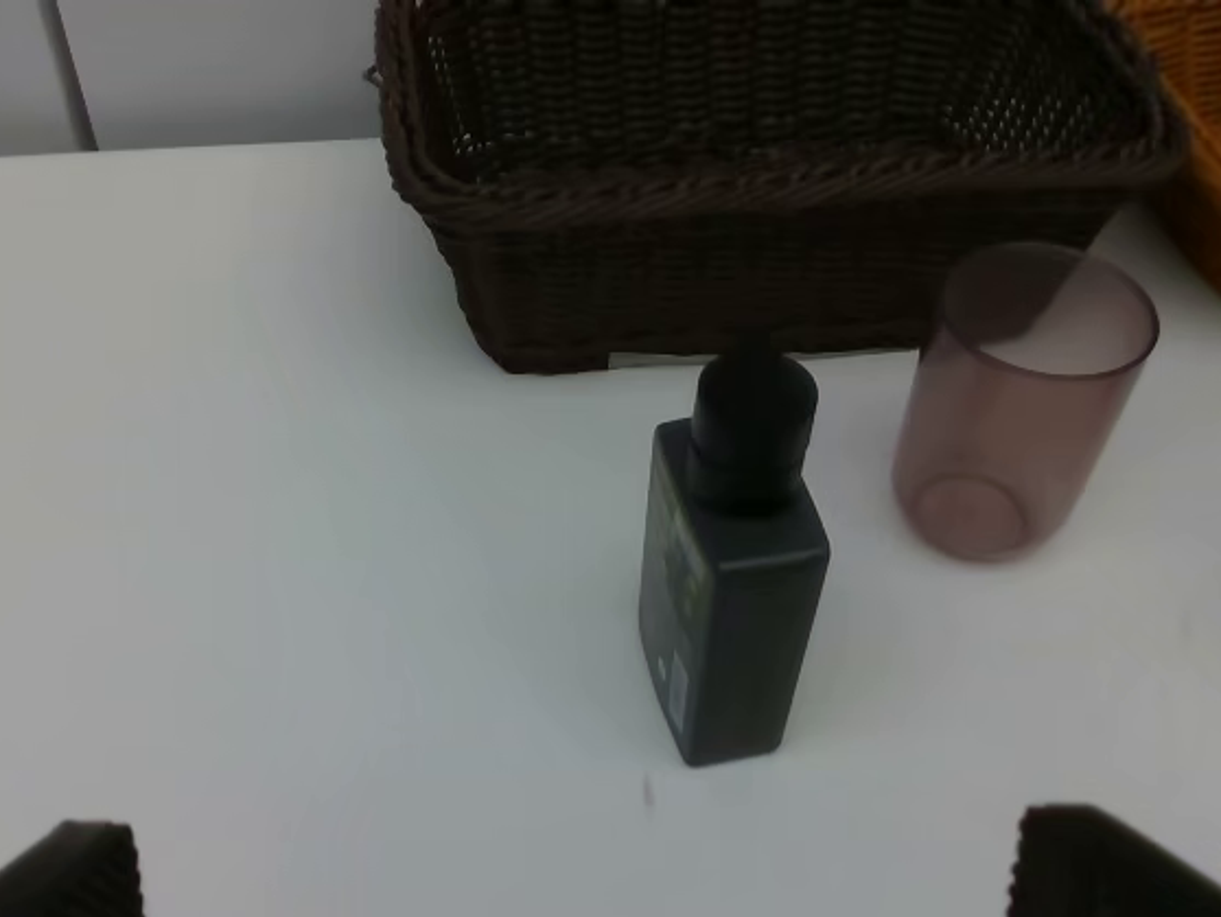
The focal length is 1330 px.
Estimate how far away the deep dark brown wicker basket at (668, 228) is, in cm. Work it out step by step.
Physical span ≈ 26.8 cm
Opposite edges: (397, 186), (1152, 186)
Span in pixels = 1152 - 397 = 755 px
Distance from the camera = focal length · physical span / span in pixels = 1330 · 26.8 / 755 = 47.2 cm
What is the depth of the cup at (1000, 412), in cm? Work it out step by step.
Physical span ≈ 11.1 cm
Opposite edges: (934, 546), (1080, 252)
Span in pixels = √((1080 - 934)² + (546 - 252)²) = 328 px
Distance from the camera = focal length · physical span / span in pixels = 1330 · 11.1 / 328 = 45.0 cm
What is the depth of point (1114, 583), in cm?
47.9
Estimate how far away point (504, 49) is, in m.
0.616
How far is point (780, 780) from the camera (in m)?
0.428
